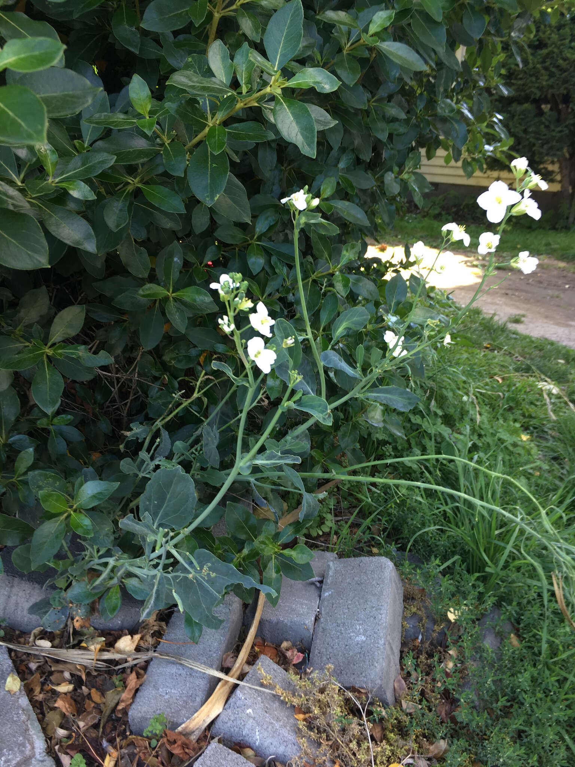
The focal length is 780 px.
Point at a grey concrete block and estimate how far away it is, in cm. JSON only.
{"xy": [360, 624], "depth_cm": 107.5}
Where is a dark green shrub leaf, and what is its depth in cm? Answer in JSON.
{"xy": [46, 540], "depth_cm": 84.6}
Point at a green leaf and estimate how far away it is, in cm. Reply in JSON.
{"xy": [60, 90], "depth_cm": 68.8}
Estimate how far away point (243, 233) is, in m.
1.001
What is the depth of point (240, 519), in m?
0.984
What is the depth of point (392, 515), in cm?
130.9
